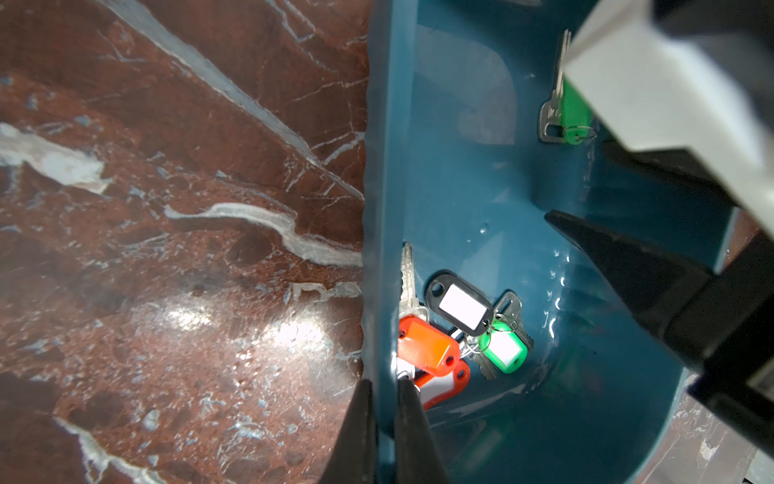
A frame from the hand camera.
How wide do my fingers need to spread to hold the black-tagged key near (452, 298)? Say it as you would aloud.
two centimetres
